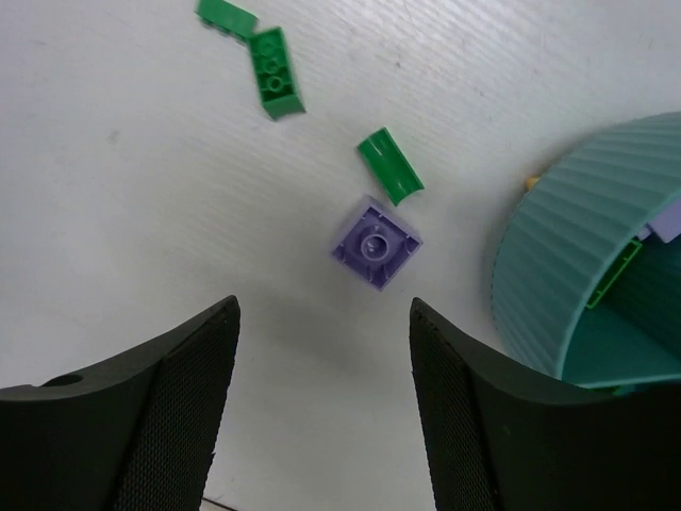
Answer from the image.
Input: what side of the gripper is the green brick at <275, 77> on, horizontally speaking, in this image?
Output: Left
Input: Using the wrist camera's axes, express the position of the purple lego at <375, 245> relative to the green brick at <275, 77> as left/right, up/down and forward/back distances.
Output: 2 inches right, 3 inches down, 1 inch forward
